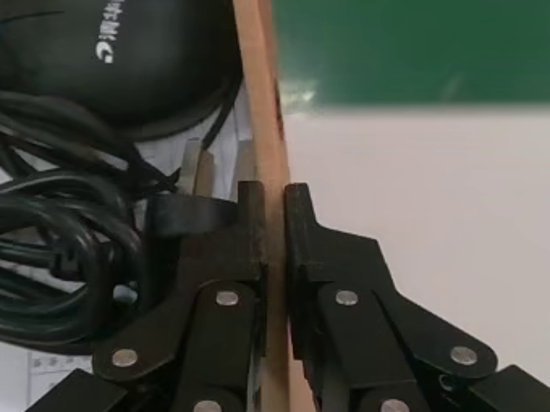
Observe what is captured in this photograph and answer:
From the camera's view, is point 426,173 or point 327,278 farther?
point 426,173

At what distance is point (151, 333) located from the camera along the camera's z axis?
10.5 cm

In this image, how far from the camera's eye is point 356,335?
0.104m

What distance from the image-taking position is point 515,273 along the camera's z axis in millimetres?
270

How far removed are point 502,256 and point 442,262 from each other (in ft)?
0.073

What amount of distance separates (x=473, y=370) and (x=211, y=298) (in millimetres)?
41

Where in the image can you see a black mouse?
(104, 31)

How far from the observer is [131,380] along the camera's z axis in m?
0.095

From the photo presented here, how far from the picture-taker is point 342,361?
0.098 m

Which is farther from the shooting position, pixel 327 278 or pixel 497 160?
pixel 497 160

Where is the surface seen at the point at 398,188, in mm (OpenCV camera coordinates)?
(51, -7, 295)

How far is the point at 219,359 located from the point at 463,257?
19.8 cm

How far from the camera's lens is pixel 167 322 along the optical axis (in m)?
0.108

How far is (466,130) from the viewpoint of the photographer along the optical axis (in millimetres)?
293

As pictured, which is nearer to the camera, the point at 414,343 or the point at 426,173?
the point at 414,343

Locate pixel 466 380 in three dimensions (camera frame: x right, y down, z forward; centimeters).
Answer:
(2.6, 2.3, 9.6)

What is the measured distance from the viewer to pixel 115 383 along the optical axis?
95 mm

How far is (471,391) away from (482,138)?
0.690ft
